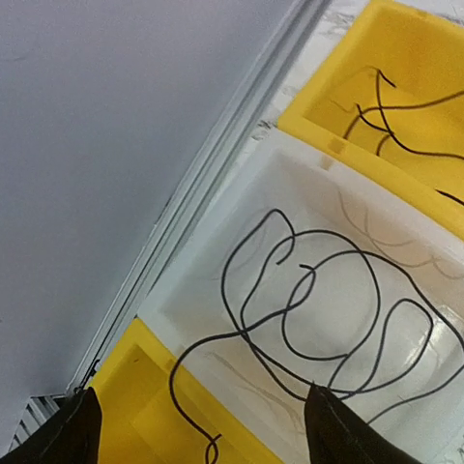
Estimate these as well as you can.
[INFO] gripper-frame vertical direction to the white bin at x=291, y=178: Up.
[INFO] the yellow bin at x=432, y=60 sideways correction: 14 centimetres to the right.
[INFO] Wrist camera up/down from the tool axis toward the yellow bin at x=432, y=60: Up.
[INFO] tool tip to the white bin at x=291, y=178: 12 centimetres.
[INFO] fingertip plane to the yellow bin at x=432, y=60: 12 centimetres.
